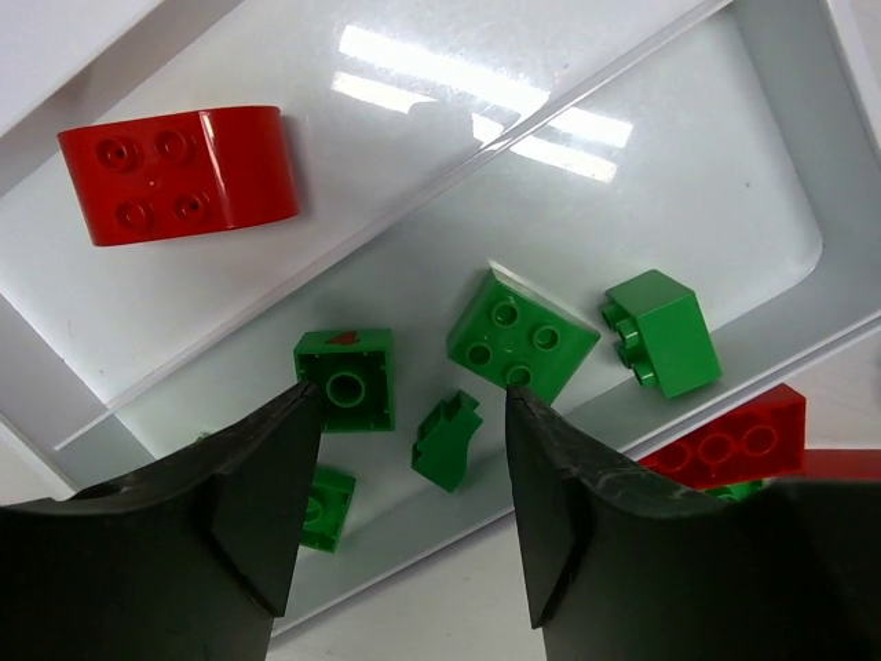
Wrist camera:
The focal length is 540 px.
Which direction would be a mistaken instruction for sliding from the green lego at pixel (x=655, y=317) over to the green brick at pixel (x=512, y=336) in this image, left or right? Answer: Right.
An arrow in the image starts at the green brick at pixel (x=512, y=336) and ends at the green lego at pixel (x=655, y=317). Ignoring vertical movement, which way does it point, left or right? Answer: Right.
